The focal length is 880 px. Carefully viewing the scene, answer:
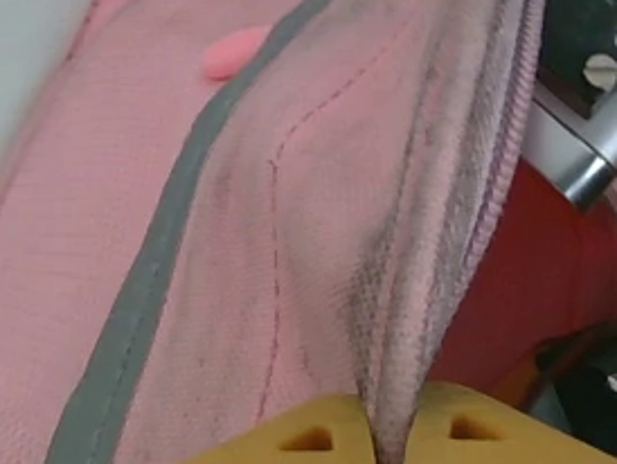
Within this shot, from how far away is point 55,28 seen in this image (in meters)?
0.254

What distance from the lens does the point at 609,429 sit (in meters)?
0.119

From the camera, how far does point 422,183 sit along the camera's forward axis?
97 millimetres

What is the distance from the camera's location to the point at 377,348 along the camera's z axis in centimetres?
9.1

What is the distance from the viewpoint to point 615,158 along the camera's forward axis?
5.53 inches

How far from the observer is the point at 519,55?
0.105 metres

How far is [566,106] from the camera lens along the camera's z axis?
0.469 feet

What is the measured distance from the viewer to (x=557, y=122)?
5.60 inches
